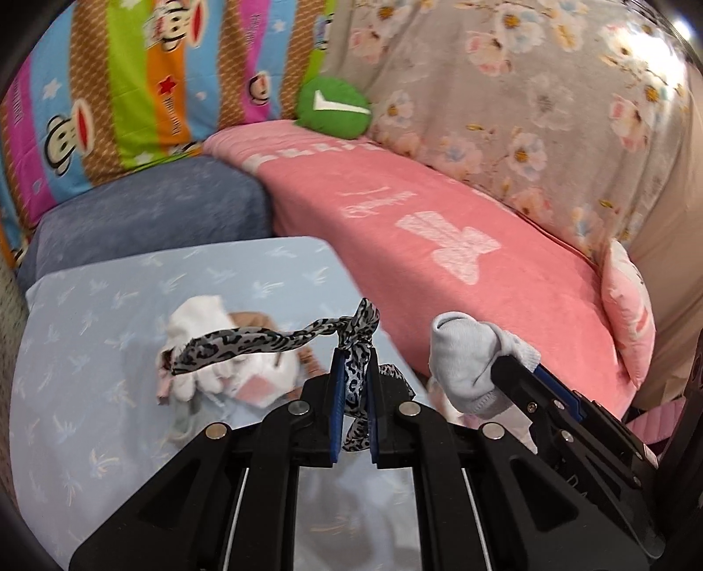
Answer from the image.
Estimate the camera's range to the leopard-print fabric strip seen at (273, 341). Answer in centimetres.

11.6 cm

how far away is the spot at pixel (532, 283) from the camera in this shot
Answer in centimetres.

55.7 cm

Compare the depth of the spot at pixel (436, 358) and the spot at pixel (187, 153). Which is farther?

the spot at pixel (187, 153)

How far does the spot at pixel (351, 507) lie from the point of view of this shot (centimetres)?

21.5 cm

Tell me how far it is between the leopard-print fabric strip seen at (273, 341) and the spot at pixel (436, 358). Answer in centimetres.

8.5 cm

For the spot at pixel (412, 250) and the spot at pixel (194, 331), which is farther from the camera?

the spot at pixel (412, 250)

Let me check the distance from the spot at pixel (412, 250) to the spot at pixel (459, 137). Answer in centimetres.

70.6 cm

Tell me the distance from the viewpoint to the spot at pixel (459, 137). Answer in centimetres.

89.1 cm

